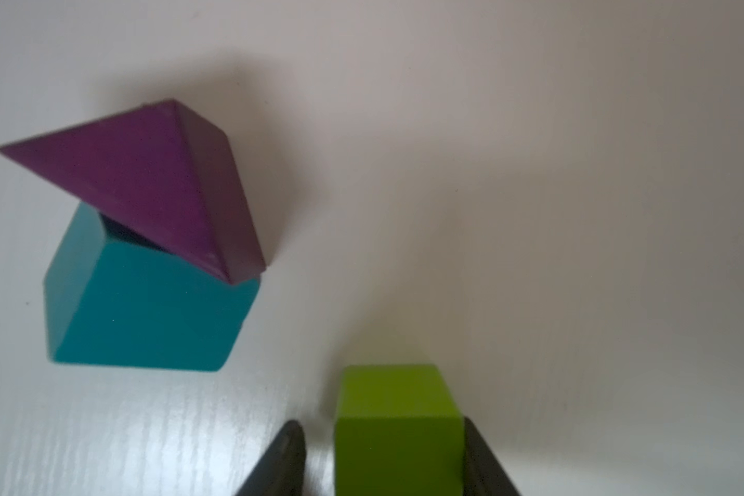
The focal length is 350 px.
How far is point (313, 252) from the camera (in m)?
0.107
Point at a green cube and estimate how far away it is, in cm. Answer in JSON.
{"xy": [397, 454], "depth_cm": 7.6}
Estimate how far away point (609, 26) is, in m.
0.112
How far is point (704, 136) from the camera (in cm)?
11.4
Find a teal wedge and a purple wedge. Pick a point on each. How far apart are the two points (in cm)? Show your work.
Teal wedge: pixel (145, 314), depth: about 8.5 cm
Purple wedge: pixel (145, 179), depth: about 7.9 cm
Difference across the image: about 3.0 cm
Depth difference = 8.5 - 7.9 = 0.6 cm
Total distance = sqrt(difference across the image^2 + depth difference^2) = sqrt(3.0^2 + 0.6^2) = 3.1 cm
